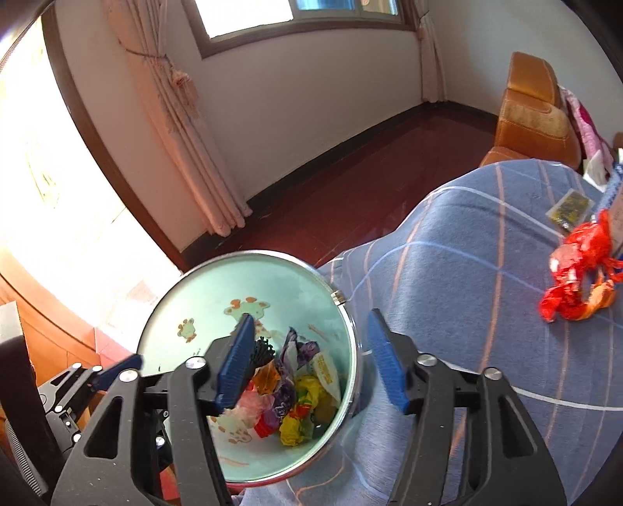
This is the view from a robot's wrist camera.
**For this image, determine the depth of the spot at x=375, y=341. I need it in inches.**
Along the camera's viewing axis, the spot at x=375, y=341 is 4 in out.

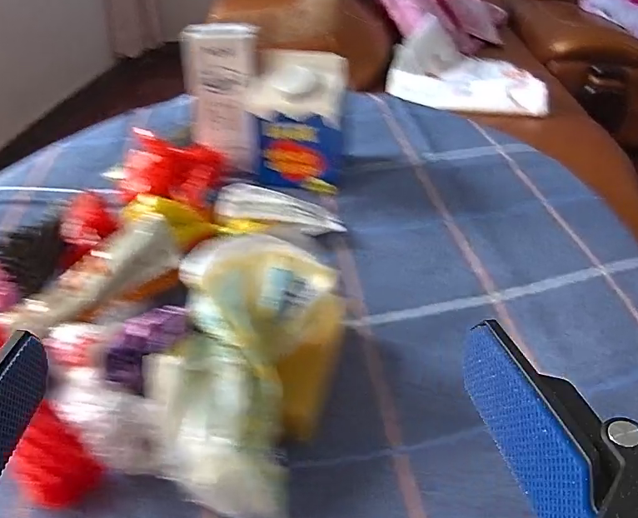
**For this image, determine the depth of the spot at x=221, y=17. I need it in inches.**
Along the camera's viewing axis, the spot at x=221, y=17 is 46 in out.

